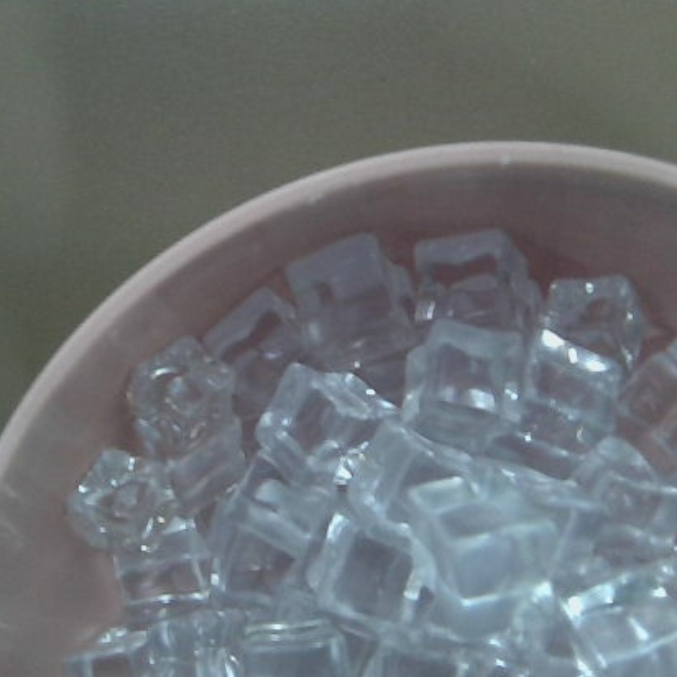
Tell me the width of the ice seen at x=120, y=506 in the real world. Report lengths in centimetres. Digits only.
2.3
